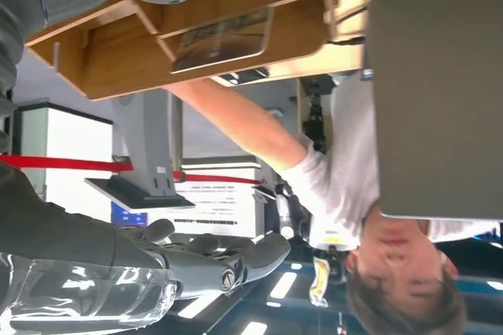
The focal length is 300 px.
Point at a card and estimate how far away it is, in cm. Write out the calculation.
Location: (219, 38)
Opposite edges: (174, 57), (270, 27)
Apparent size = sqrt((270 - 174)^2 + (57 - 27)^2) = 101 px
True size: about 5.5 cm
Depth = focal length * true size / apparent size = 300 * 5.5 / 101 = 16.3 cm
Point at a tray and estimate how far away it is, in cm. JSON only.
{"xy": [126, 63], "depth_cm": 23.1}
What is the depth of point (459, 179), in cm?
22.5
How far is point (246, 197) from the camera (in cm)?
568.3
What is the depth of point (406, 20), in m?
0.300
